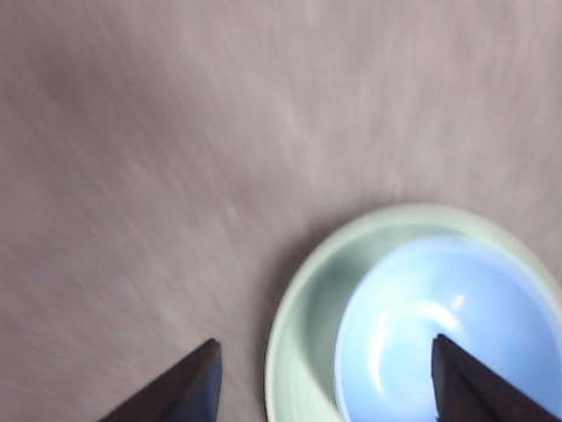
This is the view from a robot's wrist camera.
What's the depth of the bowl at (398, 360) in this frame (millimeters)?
341 mm
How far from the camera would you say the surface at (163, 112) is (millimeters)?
368 mm
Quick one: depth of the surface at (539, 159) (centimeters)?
41.0 cm
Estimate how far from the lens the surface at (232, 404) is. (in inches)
12.6 in
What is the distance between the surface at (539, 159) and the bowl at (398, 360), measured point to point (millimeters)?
197 mm
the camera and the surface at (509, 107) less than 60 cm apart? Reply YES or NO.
YES
